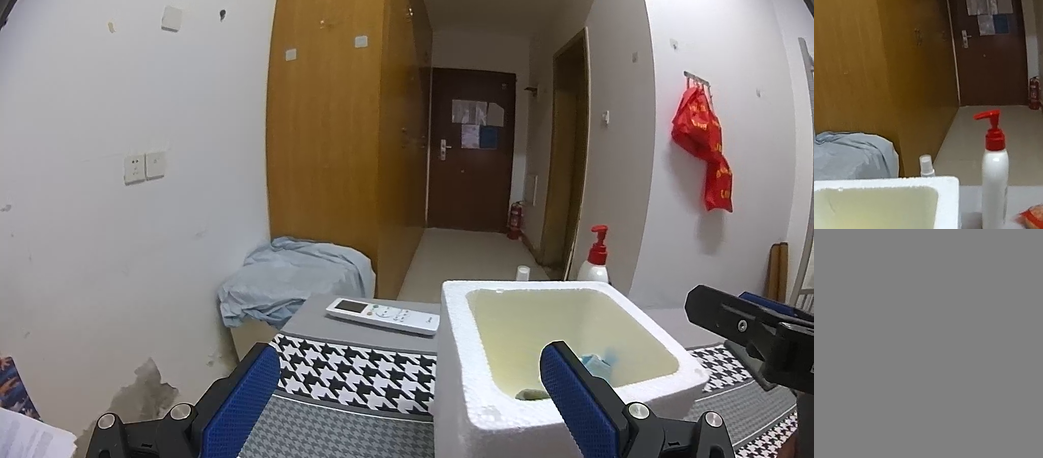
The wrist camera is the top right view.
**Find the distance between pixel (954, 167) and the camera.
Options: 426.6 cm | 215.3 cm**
215.3 cm

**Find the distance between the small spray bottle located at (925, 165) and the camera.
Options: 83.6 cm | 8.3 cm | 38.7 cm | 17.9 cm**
38.7 cm

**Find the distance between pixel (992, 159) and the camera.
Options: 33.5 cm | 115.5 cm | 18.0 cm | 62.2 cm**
33.5 cm

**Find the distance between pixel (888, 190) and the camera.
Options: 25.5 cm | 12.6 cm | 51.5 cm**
25.5 cm

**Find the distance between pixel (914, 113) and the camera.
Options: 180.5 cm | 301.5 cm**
180.5 cm

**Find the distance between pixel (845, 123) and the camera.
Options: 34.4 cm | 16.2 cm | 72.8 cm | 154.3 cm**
154.3 cm

